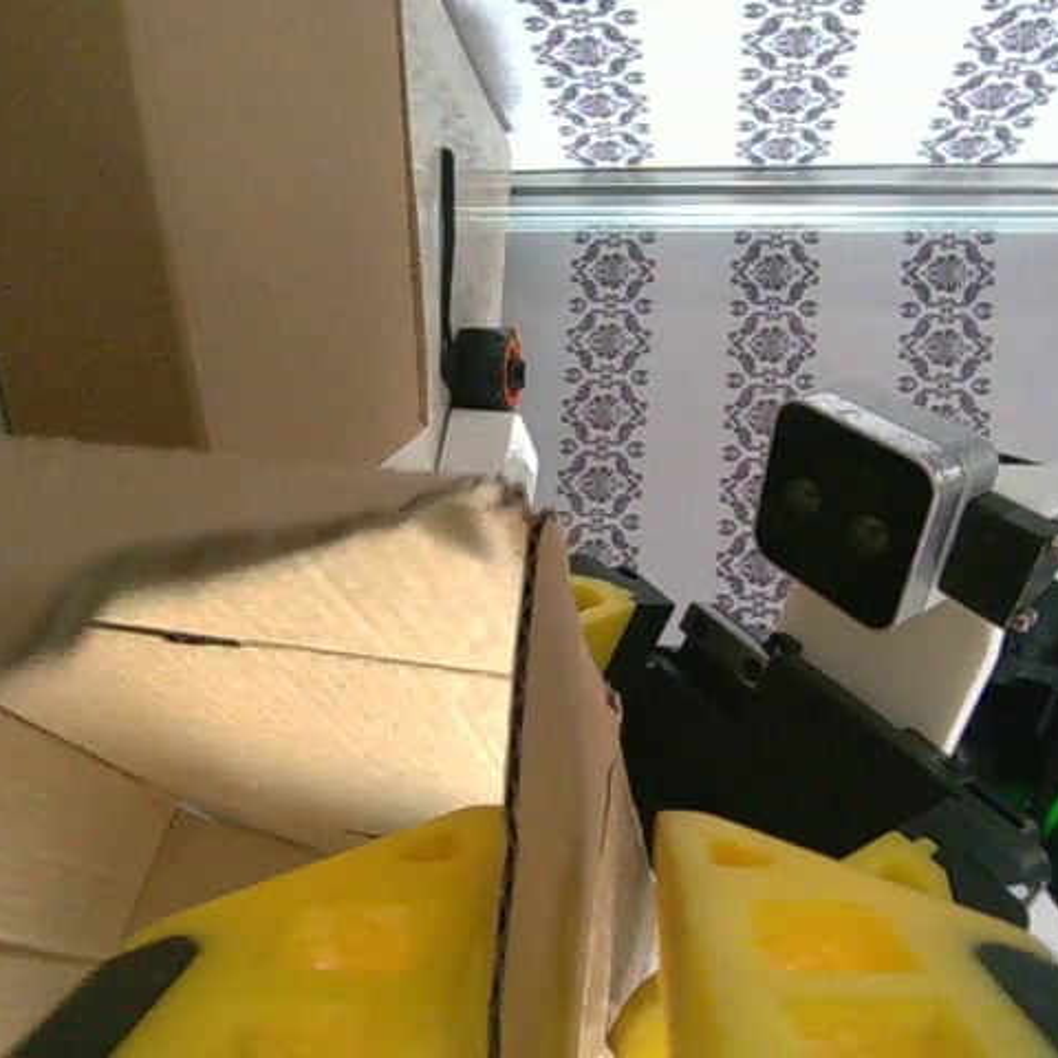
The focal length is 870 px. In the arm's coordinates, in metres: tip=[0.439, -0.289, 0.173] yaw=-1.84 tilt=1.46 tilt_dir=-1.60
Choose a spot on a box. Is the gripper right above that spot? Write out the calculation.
Box: at (192, 181)
Where the gripper would land: left of the image
Error right in the image ≈ 0.102 m
Error up in the image ≈ 0.087 m
Image right, in the arm's axes = (cos(yaw), sin(yaw)) = (cos(-1.84), sin(-1.84)) = (-0.266, -0.964)
Image up, in the arm's axes = (-sin(yaw), cos(yaw)) = (0.964, -0.266)
Move = error right · image right + error up · image up = 0.102 · (-0.266, -0.964) + 0.087 · (0.964, -0.266) = (0.057, -0.121) m
Goal = tip + move = (0.439, -0.289) + (0.057, -0.121) = (0.496, -0.410) m
Length of the move = √(0.057² + (-0.121)²) = 0.134 m
Lined up (within 0.02 m)? 0.134 ≥ 0.02, so no
